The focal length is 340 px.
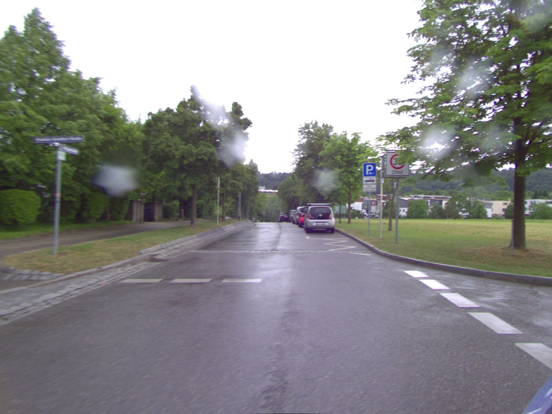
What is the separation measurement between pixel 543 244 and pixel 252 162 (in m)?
28.1

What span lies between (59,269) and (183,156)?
816 cm

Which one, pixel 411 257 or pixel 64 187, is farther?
pixel 64 187

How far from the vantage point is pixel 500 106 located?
7067 mm

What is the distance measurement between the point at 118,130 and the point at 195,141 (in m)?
4.91

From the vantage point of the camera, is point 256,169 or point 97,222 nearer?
point 97,222

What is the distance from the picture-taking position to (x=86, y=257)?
805 cm

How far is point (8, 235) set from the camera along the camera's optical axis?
12603 millimetres

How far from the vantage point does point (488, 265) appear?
732 cm

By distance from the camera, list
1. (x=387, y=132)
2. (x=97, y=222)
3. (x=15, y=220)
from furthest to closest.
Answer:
(x=97, y=222) → (x=15, y=220) → (x=387, y=132)

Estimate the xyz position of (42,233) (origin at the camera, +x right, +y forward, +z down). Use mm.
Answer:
(-9350, 14155, 1020)

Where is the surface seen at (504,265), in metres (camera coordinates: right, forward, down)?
(5.11, 7.45, 1.25)

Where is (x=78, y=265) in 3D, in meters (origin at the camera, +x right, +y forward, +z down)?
(-4.17, 7.47, 1.20)

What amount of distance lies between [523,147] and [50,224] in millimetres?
19103

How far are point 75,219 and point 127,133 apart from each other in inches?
216

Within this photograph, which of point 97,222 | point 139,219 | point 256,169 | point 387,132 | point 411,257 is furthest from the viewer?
point 256,169

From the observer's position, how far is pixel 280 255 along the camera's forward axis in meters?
9.58

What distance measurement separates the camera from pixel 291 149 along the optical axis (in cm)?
3666

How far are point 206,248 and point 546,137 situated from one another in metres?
10.1

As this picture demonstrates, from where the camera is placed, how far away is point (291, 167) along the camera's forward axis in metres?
37.2

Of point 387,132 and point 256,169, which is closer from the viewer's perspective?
point 387,132

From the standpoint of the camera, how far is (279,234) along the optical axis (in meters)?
17.0

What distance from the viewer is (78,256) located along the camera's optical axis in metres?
7.96
